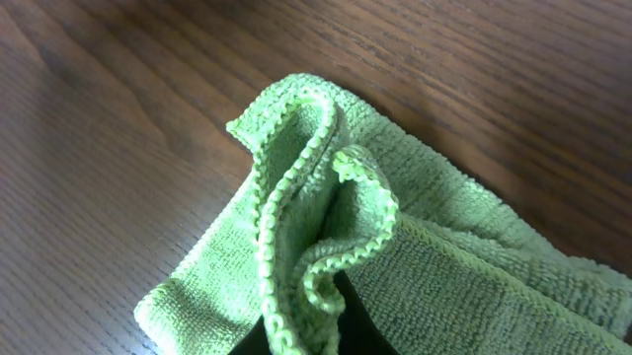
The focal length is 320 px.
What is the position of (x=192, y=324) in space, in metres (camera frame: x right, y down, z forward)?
(-0.047, 0.058, 0.124)

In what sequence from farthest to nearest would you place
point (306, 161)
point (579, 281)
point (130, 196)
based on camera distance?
point (130, 196) → point (579, 281) → point (306, 161)

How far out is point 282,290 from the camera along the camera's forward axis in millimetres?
72

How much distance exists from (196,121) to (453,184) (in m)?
0.12

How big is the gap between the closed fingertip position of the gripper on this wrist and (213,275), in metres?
0.05

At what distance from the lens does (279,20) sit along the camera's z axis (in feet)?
0.53

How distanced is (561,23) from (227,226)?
17.6cm

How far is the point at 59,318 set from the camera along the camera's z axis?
0.14m

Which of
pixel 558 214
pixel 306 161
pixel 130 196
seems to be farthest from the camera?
pixel 130 196

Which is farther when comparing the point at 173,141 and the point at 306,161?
the point at 173,141

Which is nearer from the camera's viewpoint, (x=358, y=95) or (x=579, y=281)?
(x=579, y=281)

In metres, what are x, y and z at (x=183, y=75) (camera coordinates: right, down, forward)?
(-0.065, -0.051, 0.161)

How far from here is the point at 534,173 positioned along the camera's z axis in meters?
0.13

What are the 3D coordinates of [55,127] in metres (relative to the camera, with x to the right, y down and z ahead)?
(-0.132, -0.025, 0.162)

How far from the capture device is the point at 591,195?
12.9cm

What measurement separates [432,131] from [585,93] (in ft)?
0.22

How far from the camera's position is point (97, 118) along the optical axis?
0.527 feet

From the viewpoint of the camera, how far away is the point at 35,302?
145 millimetres

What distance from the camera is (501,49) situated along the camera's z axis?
0.480 ft

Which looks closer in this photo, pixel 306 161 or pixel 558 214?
pixel 306 161

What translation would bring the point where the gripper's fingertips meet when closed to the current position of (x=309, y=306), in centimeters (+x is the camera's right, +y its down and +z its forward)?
(-0.1, -0.5, -2.1)

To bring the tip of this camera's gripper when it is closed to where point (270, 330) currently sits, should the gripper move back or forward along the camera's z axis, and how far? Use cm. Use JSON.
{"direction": "back", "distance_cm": 3.6}

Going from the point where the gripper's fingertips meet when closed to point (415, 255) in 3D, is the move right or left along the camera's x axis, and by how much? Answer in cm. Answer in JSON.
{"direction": "right", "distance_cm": 3.7}

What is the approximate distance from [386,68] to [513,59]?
5.7cm

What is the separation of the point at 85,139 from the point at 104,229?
0.05 metres

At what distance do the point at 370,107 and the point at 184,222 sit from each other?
0.10 meters

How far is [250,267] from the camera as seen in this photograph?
126 mm
